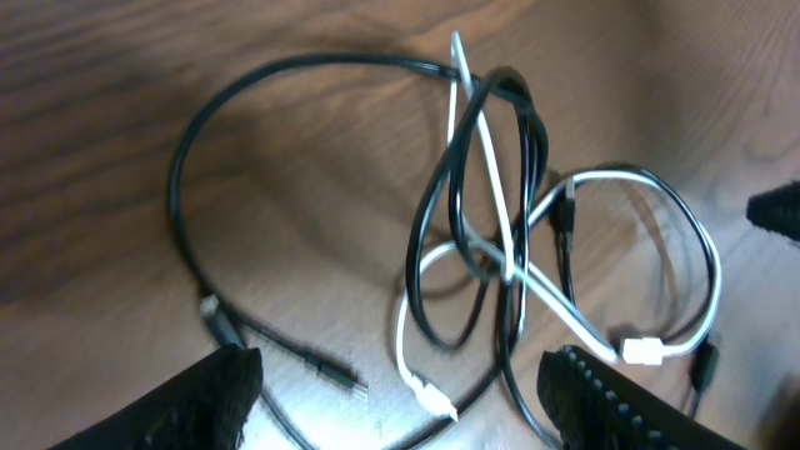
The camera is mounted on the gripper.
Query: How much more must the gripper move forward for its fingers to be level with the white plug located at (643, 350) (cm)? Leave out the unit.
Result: 13.2
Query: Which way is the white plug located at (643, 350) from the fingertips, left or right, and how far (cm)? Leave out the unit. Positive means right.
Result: 15.9
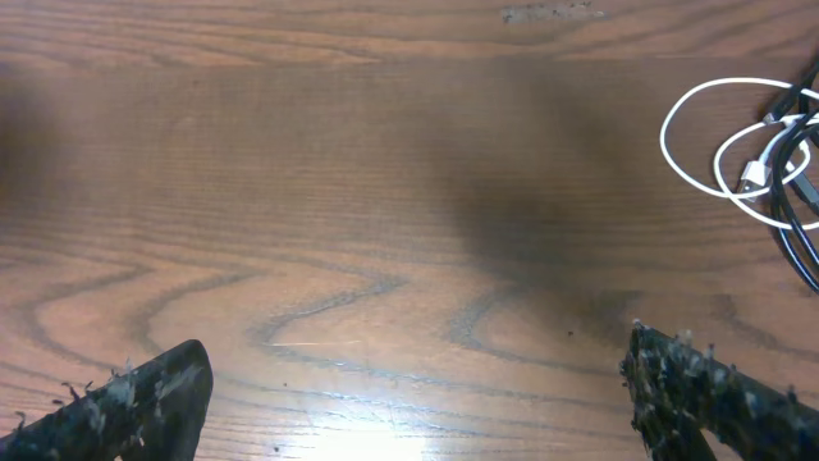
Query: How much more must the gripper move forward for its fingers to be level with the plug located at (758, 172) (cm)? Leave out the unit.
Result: 20.7
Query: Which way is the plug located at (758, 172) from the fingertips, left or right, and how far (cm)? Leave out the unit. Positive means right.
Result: 24.4
